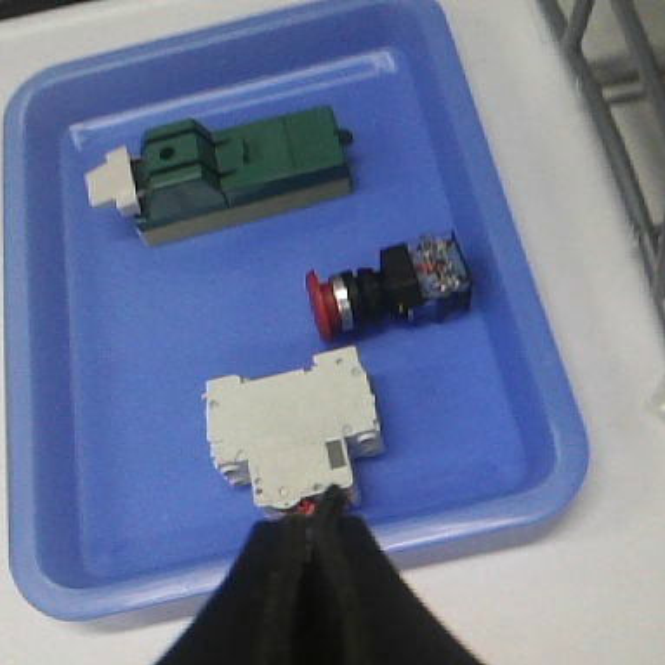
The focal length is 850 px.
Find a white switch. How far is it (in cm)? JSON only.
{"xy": [292, 426], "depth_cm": 37.4}
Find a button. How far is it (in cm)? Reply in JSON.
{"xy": [391, 289], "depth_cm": 40.3}
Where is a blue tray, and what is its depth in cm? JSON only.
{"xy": [523, 356], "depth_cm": 38.4}
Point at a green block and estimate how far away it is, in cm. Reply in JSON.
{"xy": [238, 169], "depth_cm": 44.6}
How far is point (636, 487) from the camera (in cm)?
37.7
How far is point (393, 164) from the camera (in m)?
0.468
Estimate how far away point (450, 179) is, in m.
0.448
